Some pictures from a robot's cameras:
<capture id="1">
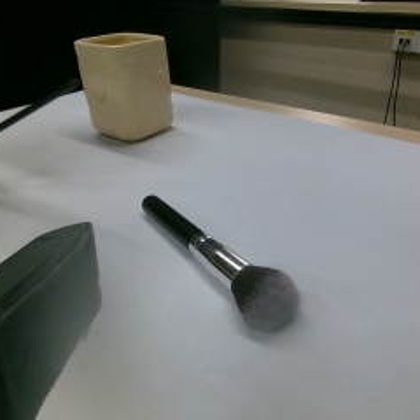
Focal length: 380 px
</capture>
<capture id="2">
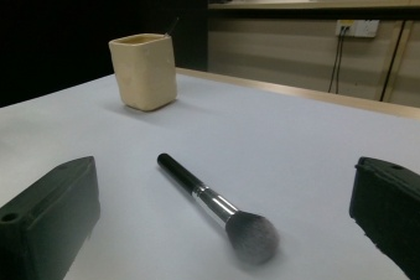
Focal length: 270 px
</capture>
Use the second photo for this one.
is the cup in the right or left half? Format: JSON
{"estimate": "left"}
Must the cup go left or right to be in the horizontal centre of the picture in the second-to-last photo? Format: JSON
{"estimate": "right"}
